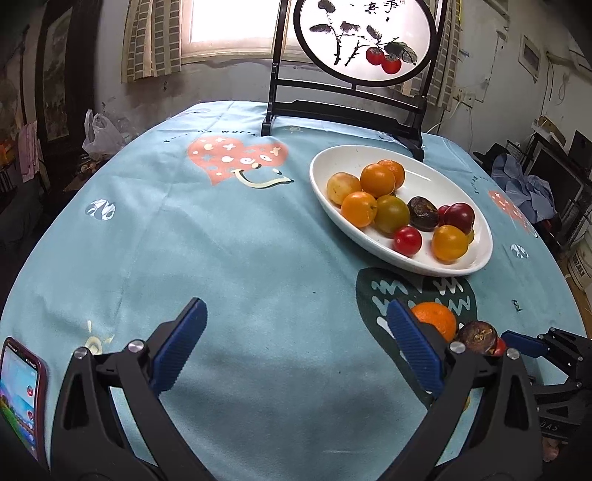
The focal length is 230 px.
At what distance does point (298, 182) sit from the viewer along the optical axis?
286mm

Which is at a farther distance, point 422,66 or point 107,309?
point 422,66

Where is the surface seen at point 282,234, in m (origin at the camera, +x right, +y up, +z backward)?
(-0.013, 0.000, -0.217)

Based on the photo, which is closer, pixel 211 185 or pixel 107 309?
pixel 107 309

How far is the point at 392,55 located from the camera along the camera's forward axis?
0.334 m

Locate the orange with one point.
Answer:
(434, 322)

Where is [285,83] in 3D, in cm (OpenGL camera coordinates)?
(-2.3, 31.5, -39.9)

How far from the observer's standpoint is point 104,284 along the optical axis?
0.472 feet

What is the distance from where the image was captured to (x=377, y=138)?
1.647 feet

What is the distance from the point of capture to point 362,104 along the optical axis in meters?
0.960

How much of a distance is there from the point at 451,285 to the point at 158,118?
4.535 ft

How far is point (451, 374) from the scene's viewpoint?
5.1 centimetres

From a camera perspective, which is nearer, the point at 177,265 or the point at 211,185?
the point at 177,265

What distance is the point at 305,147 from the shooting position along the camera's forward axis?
0.364m

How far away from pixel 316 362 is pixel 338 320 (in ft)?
0.126

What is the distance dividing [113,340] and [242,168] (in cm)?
25.2

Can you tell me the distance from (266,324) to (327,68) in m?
0.489

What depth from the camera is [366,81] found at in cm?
39.0
